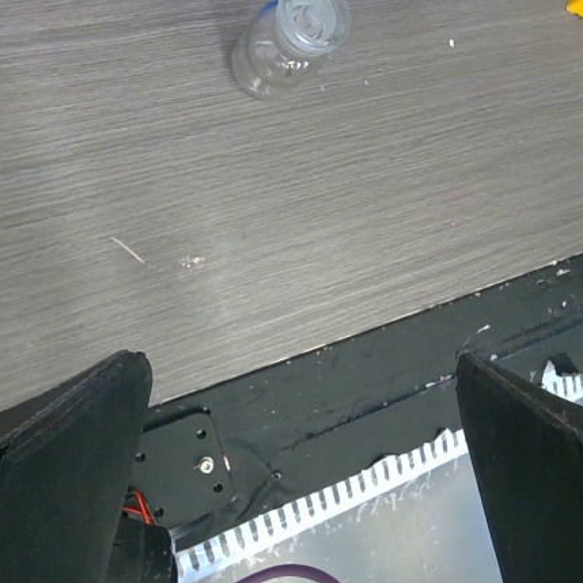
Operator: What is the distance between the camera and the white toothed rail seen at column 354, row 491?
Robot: about 40.4 cm
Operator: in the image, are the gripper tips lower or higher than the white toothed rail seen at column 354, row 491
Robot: higher
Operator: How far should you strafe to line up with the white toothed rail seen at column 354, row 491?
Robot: right by 3.4 cm
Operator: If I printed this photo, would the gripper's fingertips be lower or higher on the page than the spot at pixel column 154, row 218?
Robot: lower
